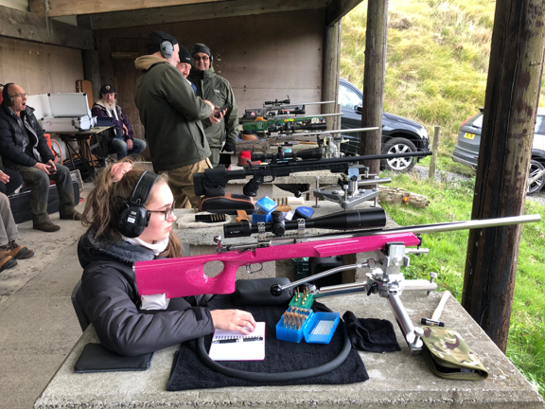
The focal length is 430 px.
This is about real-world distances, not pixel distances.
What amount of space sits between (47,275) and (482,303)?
400 cm

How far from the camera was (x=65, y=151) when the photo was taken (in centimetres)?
870

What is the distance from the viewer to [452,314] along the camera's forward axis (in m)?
1.83

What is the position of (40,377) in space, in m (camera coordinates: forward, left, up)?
(2.84, 1.51, -1.13)

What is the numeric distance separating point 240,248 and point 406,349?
0.72 meters

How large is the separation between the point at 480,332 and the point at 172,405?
3.90ft

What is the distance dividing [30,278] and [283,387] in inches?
152

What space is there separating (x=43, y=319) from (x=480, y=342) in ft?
11.0

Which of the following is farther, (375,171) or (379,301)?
(375,171)

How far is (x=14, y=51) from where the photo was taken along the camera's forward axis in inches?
280

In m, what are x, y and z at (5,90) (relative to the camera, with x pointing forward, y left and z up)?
(5.55, 3.42, 1.46)

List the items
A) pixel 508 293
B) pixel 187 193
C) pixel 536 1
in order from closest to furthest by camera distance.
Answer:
pixel 536 1, pixel 508 293, pixel 187 193

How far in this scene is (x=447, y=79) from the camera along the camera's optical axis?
61.4 ft

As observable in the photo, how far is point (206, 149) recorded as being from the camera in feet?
13.1

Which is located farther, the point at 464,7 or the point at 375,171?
the point at 464,7

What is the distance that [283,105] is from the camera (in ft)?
26.4

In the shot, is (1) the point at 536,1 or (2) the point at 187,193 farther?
(2) the point at 187,193

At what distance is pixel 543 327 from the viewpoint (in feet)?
11.5

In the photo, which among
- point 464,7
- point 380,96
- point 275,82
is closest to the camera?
point 380,96

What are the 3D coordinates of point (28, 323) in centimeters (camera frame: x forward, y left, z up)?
(353, 197, -96)

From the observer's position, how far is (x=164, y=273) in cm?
158

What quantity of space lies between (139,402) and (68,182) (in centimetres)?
557

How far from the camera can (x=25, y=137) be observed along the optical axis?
5.74 m
